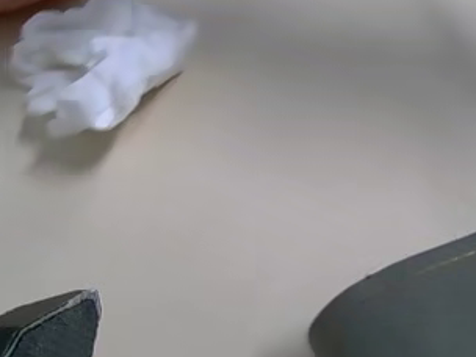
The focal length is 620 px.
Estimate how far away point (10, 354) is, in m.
0.070
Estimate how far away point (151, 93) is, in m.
0.256
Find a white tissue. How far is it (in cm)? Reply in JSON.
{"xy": [88, 60], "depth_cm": 23.9}
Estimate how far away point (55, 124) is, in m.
0.224
